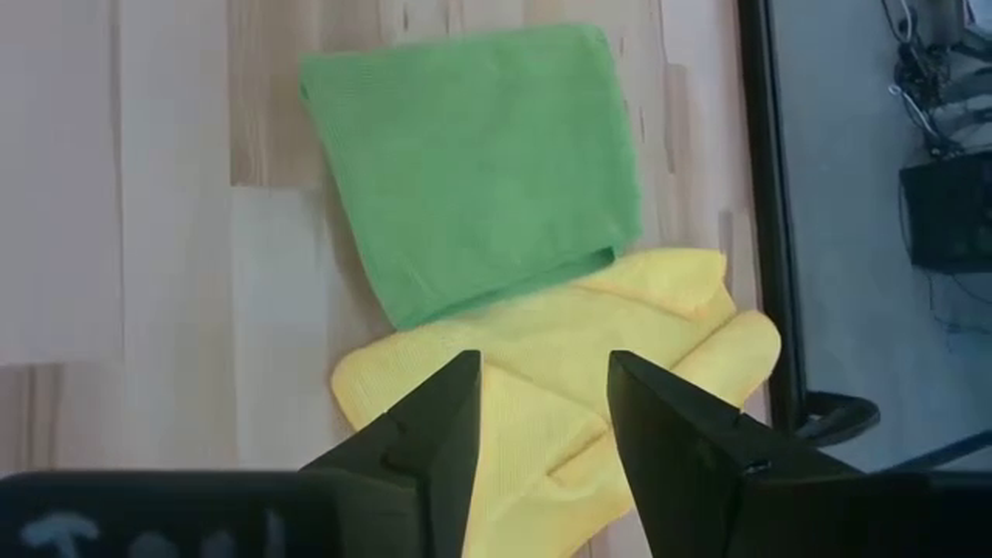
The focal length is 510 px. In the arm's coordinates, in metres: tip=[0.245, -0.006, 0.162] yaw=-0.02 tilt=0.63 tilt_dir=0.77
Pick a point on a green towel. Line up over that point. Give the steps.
Green towel: at (473, 129)
Spot straight below the gripper: (364, 337)
Error right in the image ≈ 0.063 m
Error up in the image ≈ 0.125 m
Image right, in the arm's axes = (cos(yaw), sin(yaw)) = (cos(-0.02), sin(-0.02)) = (1.000, -0.020)
Image up, in the arm's axes = (-sin(yaw), cos(yaw)) = (0.020, 1.000)
Move = error right × image right + error up × image up = 0.063 × (1.000, -0.020) + 0.125 × (0.020, 1.000) = (0.066, 0.124) m
New position = tip + move = (0.245, -0.006) + (0.066, 0.124) = (0.311, 0.118) m
Length of the move = √(0.066² + 0.124²) = 0.140 m
Lined up already (within 0.02 m)? 0.140 ≥ 0.02, so no
